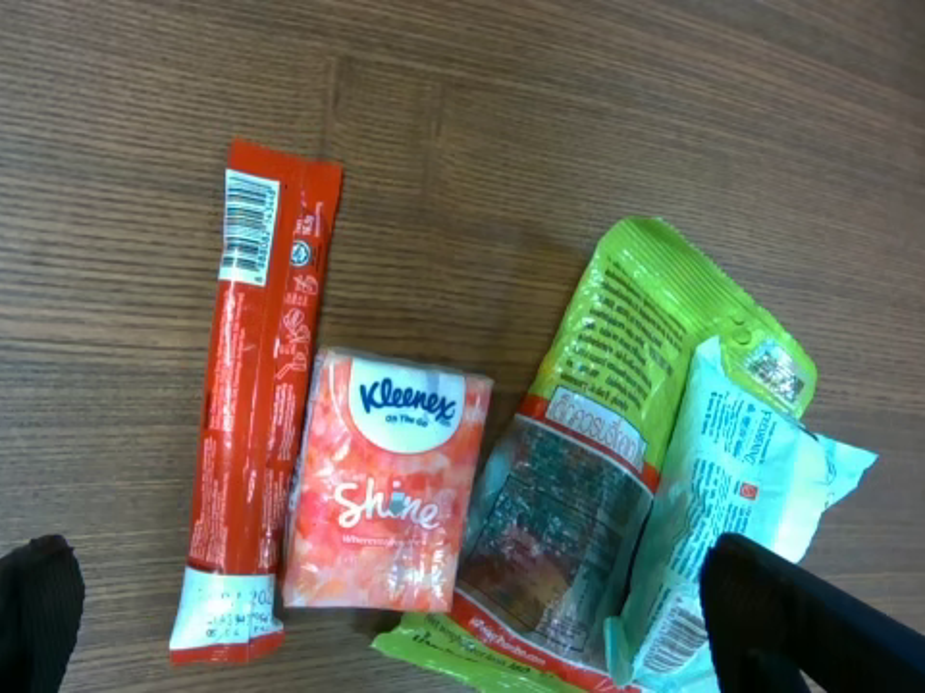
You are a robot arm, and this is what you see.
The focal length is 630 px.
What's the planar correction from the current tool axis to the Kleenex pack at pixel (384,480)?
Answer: Left 0.2 centimetres / down 4.1 centimetres.
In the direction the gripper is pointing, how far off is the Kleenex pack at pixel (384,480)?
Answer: 7.5 centimetres.
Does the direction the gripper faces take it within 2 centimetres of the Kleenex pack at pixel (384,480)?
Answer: no
